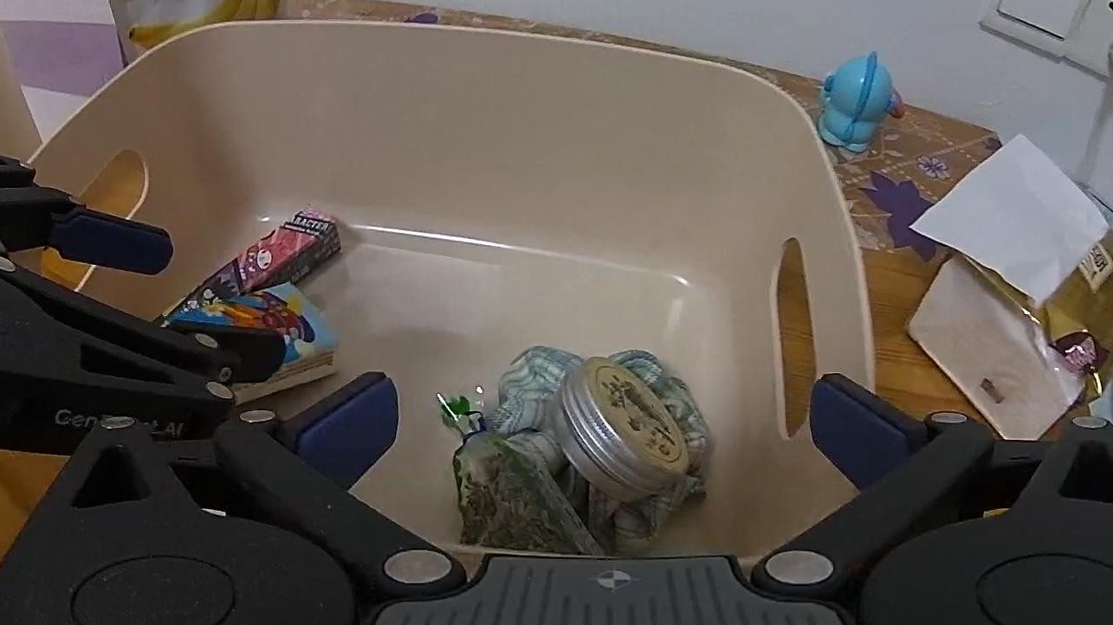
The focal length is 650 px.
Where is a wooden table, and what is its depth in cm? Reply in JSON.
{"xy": [896, 314], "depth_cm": 32.9}
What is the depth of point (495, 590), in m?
0.054
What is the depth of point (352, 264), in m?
0.308
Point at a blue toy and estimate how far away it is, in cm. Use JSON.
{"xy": [852, 102], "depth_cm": 40.9}
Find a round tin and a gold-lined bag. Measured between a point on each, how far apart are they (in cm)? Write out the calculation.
Round tin: pixel (623, 435), depth ≈ 20.0 cm
Gold-lined bag: pixel (1112, 302), depth ≈ 25.8 cm
Offset across the image ≈ 25.3 cm
Depth offset = 25.8 − 20.0 = 5.8 cm
Straight-line distance = √(offset across the image² + depth offset²) = √(25.3² + 5.8²) = 26.0 cm
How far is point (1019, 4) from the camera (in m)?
0.418
